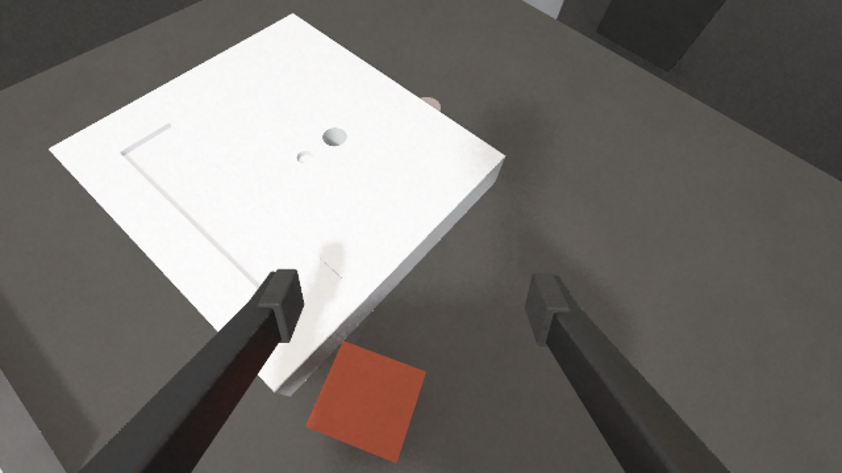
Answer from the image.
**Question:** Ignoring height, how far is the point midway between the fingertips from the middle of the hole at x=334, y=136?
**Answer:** 12 cm

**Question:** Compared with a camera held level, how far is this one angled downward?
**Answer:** 63°

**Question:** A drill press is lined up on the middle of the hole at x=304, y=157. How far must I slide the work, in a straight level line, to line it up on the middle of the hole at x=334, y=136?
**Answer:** 2 cm

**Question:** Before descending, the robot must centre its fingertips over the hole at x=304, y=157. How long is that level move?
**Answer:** 11 cm

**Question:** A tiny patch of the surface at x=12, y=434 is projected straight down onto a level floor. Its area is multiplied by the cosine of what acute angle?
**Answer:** 90°

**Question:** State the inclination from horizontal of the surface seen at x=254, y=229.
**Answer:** 0°

